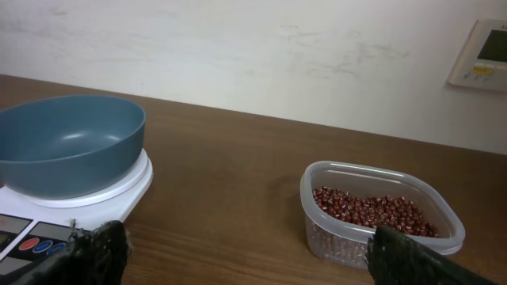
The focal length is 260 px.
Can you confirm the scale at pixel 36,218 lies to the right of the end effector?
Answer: No
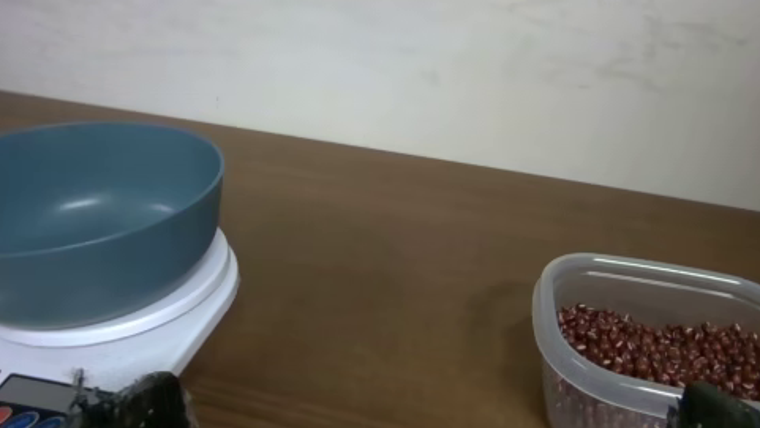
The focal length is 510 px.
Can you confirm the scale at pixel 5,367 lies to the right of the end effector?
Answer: No
